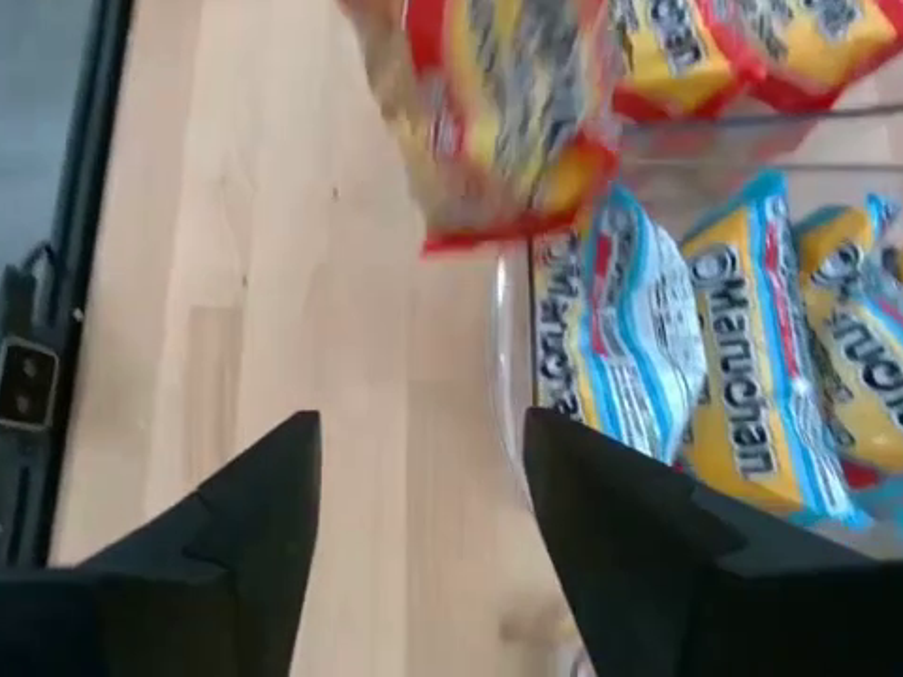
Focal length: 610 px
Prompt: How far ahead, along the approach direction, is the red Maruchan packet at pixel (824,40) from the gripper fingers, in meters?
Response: 0.210 metres.

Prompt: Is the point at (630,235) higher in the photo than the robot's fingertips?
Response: Yes.

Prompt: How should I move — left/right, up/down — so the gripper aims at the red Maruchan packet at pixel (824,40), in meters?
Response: 0.198 metres to the right, 0.087 metres up.

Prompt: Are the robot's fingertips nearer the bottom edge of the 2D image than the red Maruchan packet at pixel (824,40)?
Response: Yes.

